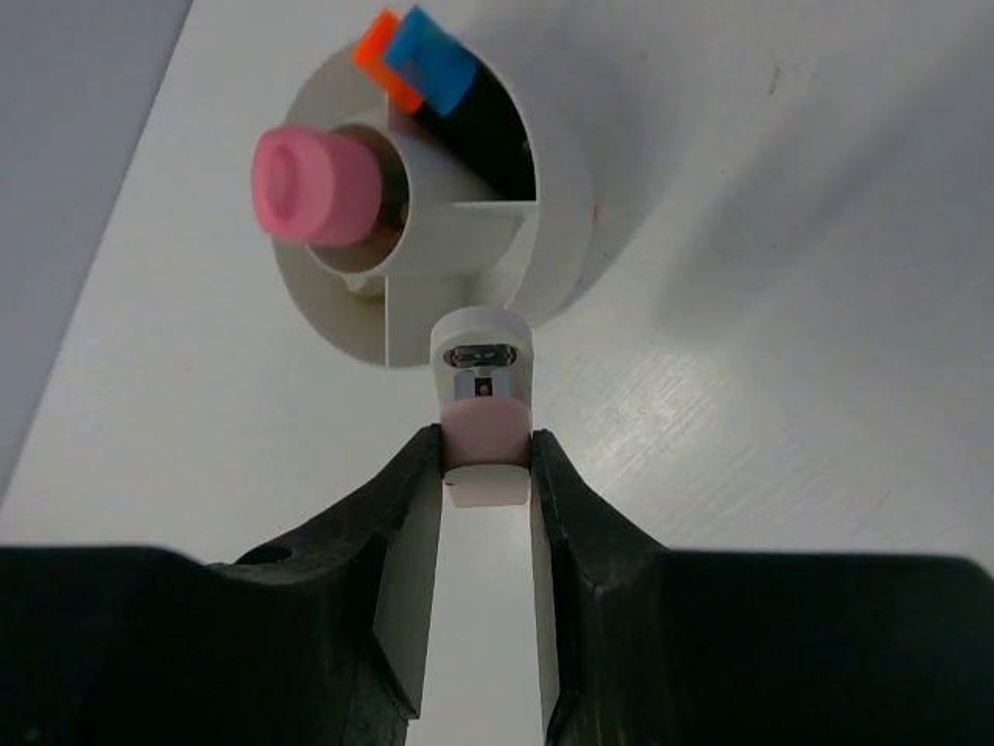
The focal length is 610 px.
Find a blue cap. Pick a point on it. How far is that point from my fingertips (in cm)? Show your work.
Where the fingertips would meet: at (486, 447), depth: about 14.9 cm
Blue cap: at (423, 53), depth: about 23.4 cm
Forward = object depth - fingertip depth = 23.4 - 14.9 = 8.5 cm
Right of the fingertips: about -2.8 cm
Down from the fingertips: about -14.1 cm
Straight-line distance = sqrt(forward^2 + right^2 + down^2) = sqrt(8.5^2 + (-2.8)^2 + (-14.1)^2) = 16.7 cm
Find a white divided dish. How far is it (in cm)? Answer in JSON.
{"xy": [474, 247], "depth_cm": 27.9}
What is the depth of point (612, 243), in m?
0.32
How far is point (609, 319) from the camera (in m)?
0.33
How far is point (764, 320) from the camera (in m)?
0.29
